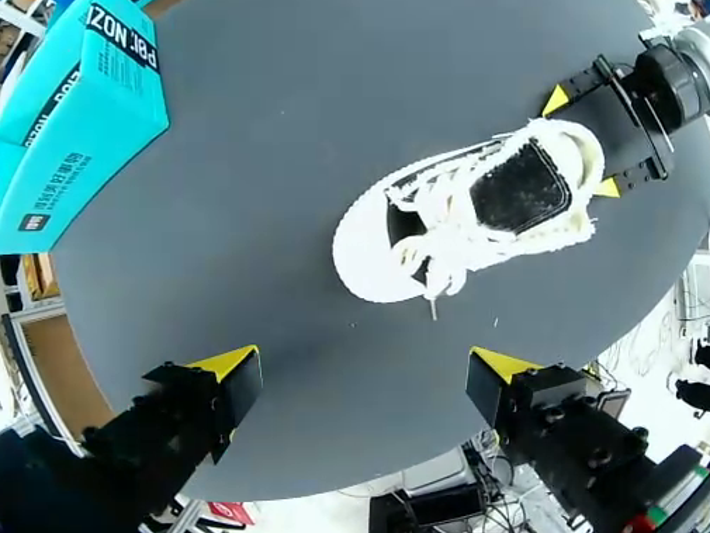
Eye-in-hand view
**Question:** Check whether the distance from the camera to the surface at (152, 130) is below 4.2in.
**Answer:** no

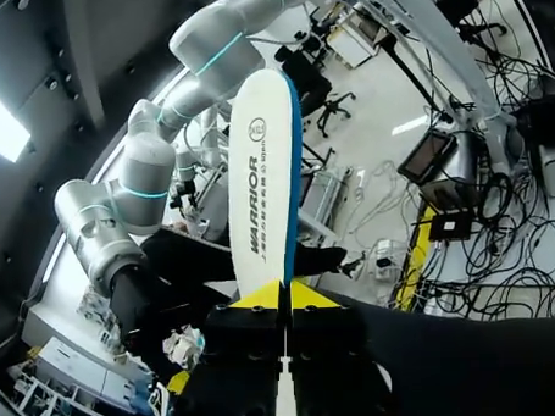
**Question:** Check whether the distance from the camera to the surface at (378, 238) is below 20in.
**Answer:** no

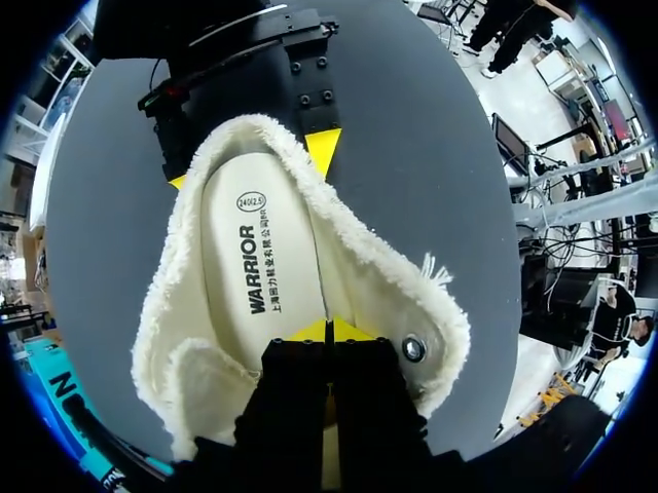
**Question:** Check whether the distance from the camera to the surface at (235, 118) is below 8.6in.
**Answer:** yes

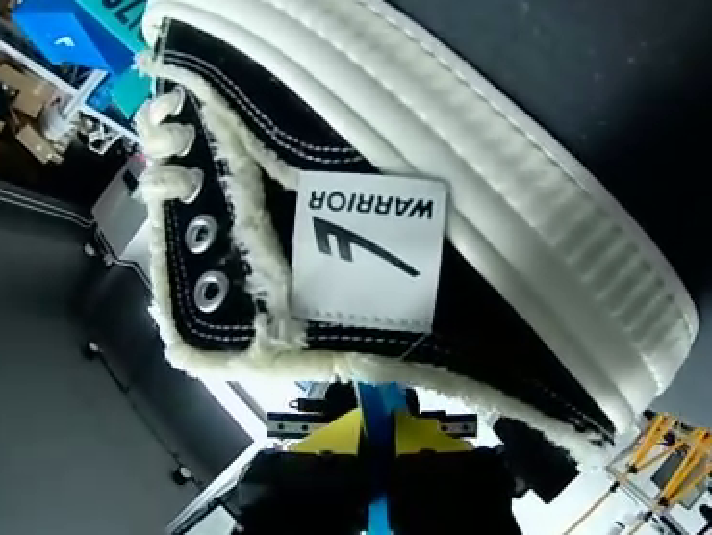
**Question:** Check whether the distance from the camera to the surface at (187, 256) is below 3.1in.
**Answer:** no

